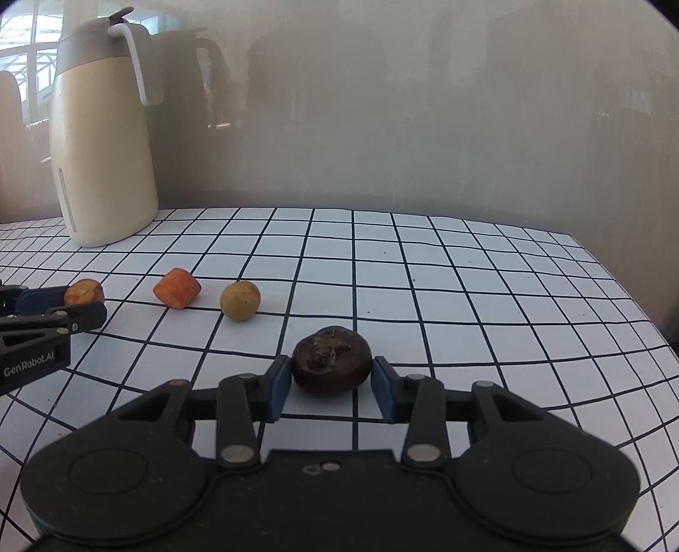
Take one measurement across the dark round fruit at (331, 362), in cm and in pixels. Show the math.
Real size ~ 3.3 cm
Opposite edges: (324, 327), (338, 394)
Size in the image = sqrt((338 - 324)**2 + (394 - 327)**2) = 68 px
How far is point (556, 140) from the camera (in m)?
0.320
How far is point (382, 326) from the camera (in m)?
0.214
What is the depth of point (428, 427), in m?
0.066
